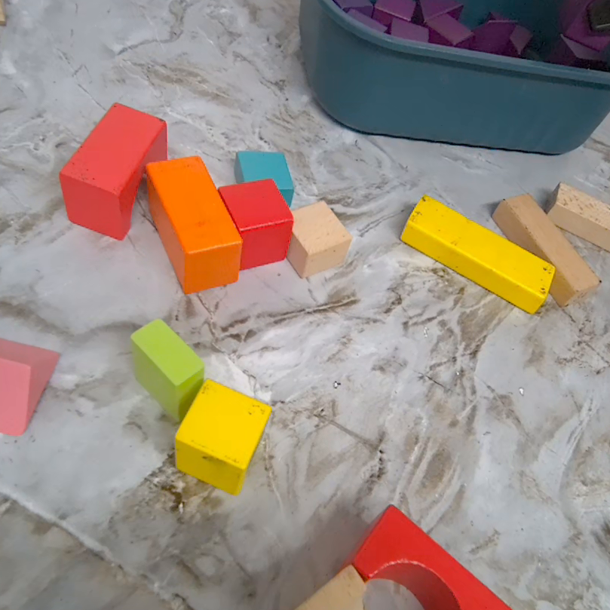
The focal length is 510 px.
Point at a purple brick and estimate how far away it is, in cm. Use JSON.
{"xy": [393, 8], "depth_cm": 38.0}
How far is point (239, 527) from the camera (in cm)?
20.6
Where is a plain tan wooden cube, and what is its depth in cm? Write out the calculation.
Position in the image: (318, 250)
Opposite edges: (303, 207), (328, 269)
Apparent size = sqrt((328 - 303)^2 + (269 - 207)^2) = 67 px
True size: about 3.4 cm
Depth = focal length * true size / apparent size = 510 * 3.4 / 67 = 25.9 cm
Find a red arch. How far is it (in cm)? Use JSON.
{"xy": [399, 555], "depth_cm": 18.5}
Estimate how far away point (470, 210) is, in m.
0.335
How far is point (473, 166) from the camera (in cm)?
36.1
